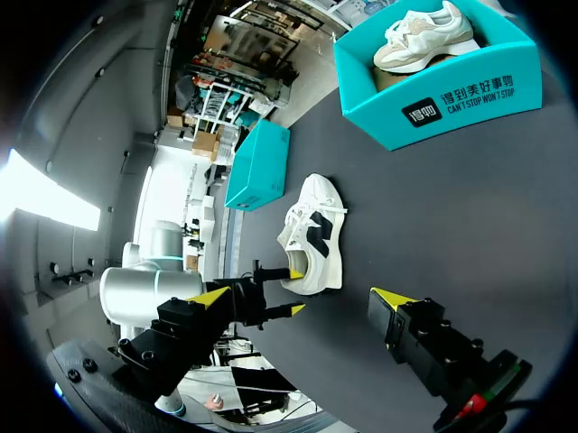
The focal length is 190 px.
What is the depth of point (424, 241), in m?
0.260
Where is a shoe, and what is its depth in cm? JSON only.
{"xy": [308, 238], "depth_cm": 38.3}
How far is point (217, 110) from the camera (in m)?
3.130
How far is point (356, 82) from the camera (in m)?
0.305
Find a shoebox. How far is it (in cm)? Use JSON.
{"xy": [426, 96], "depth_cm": 17.7}
